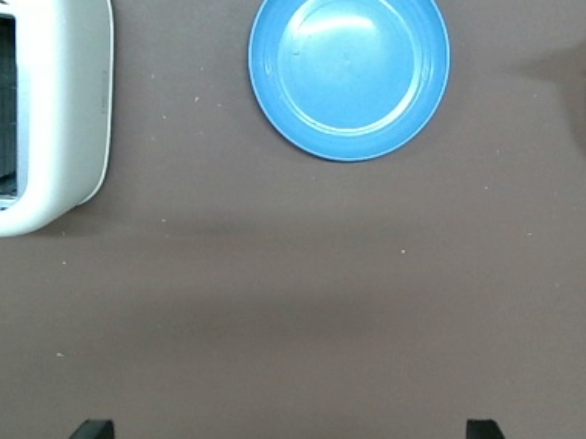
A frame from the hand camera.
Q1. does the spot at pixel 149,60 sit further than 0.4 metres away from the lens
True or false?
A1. true

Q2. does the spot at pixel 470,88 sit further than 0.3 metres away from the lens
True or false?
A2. true

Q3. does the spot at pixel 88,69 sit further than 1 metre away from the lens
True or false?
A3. false

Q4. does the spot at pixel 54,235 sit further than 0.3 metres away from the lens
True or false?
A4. true

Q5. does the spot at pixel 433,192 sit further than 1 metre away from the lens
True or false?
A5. false

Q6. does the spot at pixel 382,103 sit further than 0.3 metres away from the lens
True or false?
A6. true

